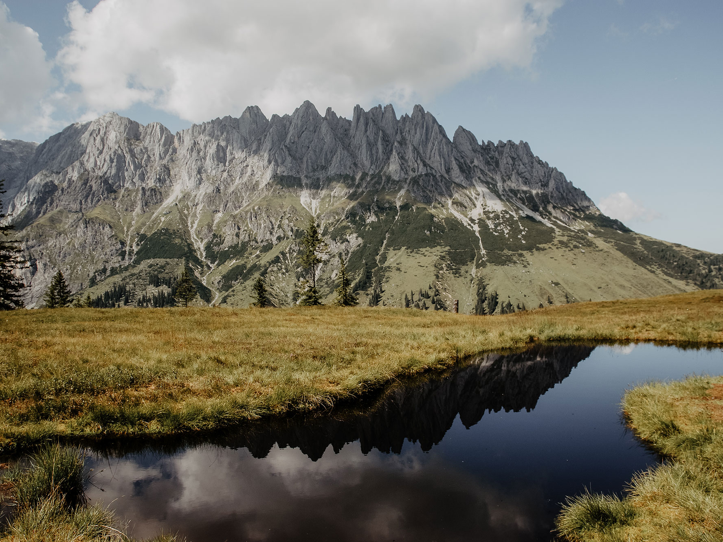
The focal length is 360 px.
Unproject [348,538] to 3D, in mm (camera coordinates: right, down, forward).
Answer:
(-307, 6237, 8400)

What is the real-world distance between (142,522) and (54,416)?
7.86 metres

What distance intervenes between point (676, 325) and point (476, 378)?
29.9m

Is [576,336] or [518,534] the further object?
[576,336]

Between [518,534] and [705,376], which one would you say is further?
[705,376]

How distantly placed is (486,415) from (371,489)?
8.91m

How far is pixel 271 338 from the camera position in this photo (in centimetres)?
2825

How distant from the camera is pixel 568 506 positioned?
9873mm

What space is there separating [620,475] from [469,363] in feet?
52.9

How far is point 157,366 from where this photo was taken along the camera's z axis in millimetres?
18372

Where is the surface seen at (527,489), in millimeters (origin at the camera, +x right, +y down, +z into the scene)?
(4920, 6517, 10772)

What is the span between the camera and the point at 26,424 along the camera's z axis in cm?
1251

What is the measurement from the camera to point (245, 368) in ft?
64.1

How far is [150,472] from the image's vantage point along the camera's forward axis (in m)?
10.9

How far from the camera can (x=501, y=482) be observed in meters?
11.1

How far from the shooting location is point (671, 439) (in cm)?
1299

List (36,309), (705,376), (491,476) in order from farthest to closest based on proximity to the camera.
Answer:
(36,309), (705,376), (491,476)

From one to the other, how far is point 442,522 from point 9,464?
12.4m

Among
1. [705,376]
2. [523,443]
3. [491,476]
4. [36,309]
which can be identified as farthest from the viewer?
[36,309]

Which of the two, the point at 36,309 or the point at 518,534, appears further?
the point at 36,309

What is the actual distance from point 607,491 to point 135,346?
80.2ft

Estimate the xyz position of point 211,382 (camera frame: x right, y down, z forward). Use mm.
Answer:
(-7162, 5364, 17123)

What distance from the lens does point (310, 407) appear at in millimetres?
16825
